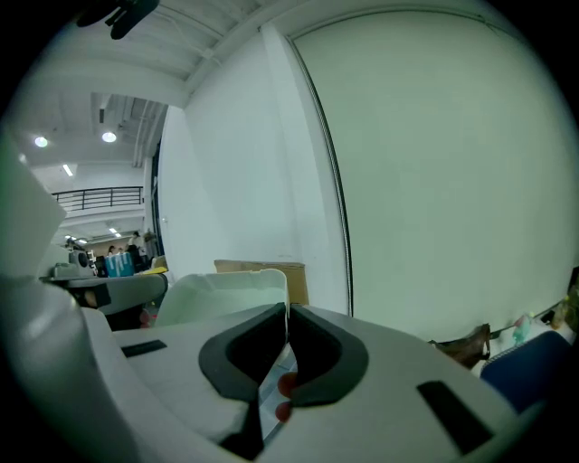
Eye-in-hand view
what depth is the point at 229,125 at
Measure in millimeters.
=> 614 millimetres
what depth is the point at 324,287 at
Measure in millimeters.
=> 405 millimetres
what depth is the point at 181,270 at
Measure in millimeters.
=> 1278 millimetres
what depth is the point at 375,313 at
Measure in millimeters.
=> 498 millimetres
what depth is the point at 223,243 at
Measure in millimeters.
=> 720 millimetres
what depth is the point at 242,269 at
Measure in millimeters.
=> 610 millimetres
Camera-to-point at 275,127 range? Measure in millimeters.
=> 471 millimetres
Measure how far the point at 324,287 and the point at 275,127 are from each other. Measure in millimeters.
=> 620 millimetres
